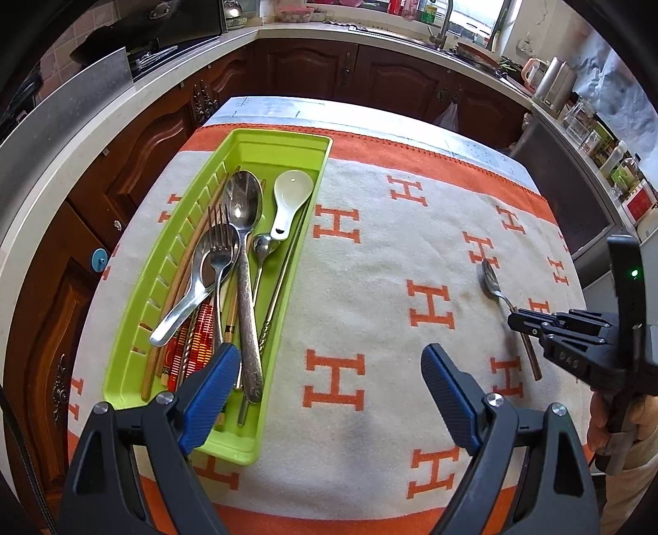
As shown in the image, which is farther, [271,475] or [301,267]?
[301,267]

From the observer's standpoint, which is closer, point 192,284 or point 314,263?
point 192,284

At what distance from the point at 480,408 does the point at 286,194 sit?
24.0cm

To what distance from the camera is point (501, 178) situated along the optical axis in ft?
1.152

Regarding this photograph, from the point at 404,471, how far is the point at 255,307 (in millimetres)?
184

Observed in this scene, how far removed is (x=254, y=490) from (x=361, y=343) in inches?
5.86

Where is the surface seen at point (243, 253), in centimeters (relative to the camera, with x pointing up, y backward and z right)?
(2.2, -20.6, -7.1)

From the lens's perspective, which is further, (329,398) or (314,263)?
(314,263)

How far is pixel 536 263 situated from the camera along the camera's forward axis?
270 millimetres

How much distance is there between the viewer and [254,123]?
33.4 cm

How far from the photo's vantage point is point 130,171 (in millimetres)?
311

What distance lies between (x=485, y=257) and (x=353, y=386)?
0.699 feet

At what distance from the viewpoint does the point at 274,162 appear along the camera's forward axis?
11.05 inches

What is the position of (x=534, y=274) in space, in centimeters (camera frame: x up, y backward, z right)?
(0.7, -26.0, 28.4)

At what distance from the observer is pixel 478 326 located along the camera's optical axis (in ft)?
0.712

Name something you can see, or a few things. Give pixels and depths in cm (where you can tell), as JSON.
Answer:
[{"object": "kettle", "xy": [553, 84]}, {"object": "lime-green utensil tray", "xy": [284, 138], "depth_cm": 25.4}, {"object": "white ceramic spoon", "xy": [290, 194], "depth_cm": 24.6}, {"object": "large metal spoon", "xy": [243, 202], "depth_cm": 21.8}, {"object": "fork", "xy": [220, 243], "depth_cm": 20.4}]

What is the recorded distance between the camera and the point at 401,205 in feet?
0.907

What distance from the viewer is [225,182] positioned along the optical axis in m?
0.251
